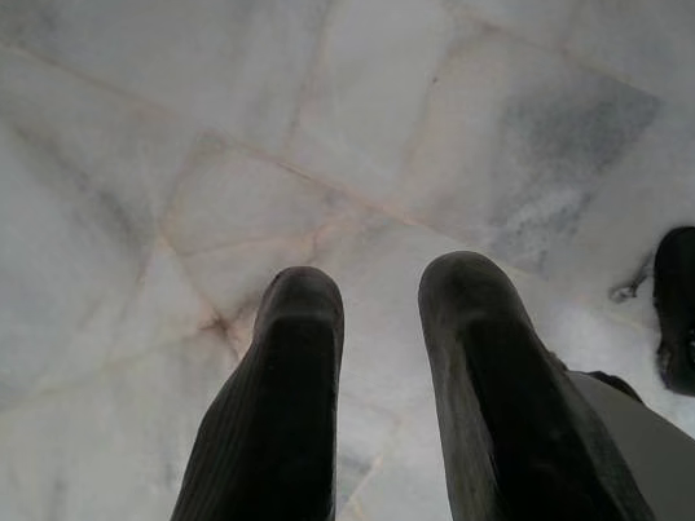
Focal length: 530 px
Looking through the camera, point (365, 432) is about 662mm away.
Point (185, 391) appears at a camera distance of 688mm.
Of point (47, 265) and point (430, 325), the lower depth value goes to point (430, 325).
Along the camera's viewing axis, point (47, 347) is 708mm out.
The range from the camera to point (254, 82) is 652mm.
